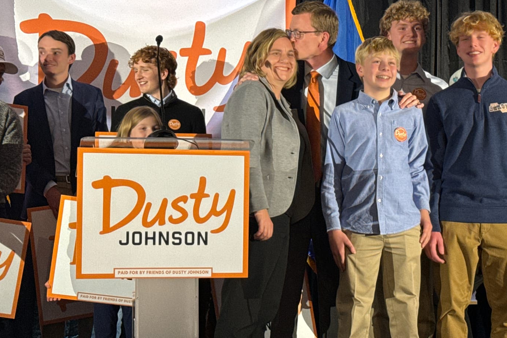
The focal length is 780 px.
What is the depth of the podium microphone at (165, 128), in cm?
270.3
